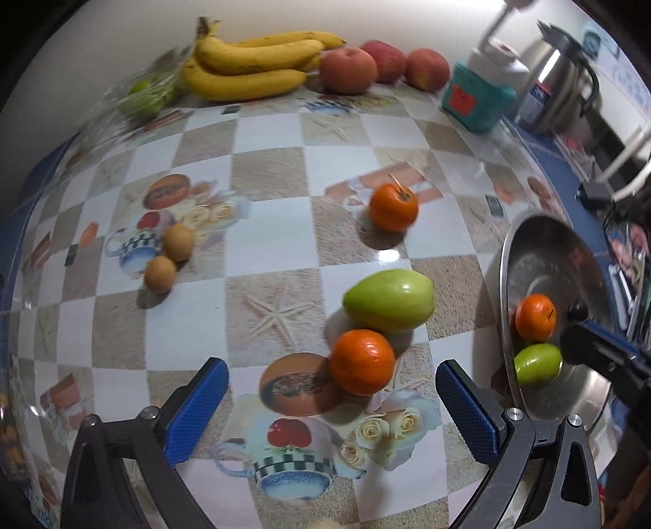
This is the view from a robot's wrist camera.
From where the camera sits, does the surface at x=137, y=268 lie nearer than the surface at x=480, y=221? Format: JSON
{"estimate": true}
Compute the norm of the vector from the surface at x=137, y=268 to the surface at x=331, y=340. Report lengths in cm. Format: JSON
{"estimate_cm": 16.5}
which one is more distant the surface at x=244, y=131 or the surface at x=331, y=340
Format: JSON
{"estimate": "surface at x=244, y=131"}
